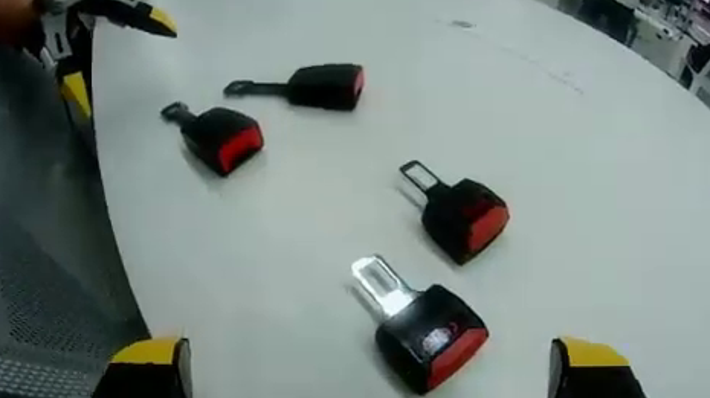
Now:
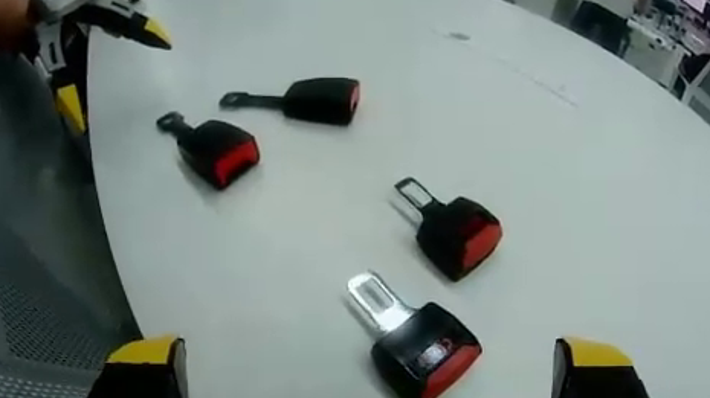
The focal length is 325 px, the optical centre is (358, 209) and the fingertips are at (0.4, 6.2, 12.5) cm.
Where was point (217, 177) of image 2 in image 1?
[221, 164]
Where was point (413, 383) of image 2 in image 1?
[417, 368]
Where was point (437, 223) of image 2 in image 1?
[442, 205]
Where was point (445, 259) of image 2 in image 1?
[450, 242]
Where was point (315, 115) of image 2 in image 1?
[319, 101]
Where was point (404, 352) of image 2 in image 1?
[408, 336]
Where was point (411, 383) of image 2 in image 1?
[416, 368]
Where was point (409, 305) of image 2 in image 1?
[414, 288]
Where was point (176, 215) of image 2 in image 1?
[180, 203]
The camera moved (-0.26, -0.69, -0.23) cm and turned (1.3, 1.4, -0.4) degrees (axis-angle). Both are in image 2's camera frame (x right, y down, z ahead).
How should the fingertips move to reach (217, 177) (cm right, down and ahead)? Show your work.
Same point in image 1: (221, 164)
Lens distortion: small
Without the rotation = (221, 164) rotated by (-1.3, -1.4, 0.4) degrees = (212, 170)
Parallax in y = 170 - 177 = -7 px, too small to triangulate
Estimated depth ~ 25.6 cm
Right of the camera ~ -11.9 cm
Down from the camera ~ -2.7 cm
From the fingertips = (right, down, depth) - fingertips = (-11.9, -2.7, 25.6) - (0.4, 6.2, 12.5) = (-12.3, -8.9, 13.1) cm
Is that point where the fingertips would close? no
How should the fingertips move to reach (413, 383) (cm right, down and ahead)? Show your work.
Same point in image 1: (417, 368)
Lens distortion: too large to triangulate
Estimated depth ~ 15.6 cm
Right of the camera ~ 2.9 cm
Down from the camera ~ 9.4 cm
From the fingertips = (right, down, depth) - fingertips = (2.9, 9.4, 15.6) - (0.4, 6.2, 12.5) = (2.5, 3.2, 3.1) cm
Is that point where the fingertips would close? no
